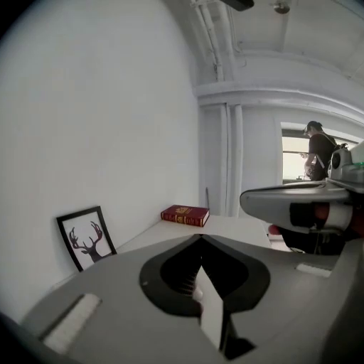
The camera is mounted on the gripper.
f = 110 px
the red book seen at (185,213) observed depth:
647 millimeters
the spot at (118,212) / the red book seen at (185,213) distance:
372 millimeters
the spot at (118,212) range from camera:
422 millimeters
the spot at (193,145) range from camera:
1159 millimeters
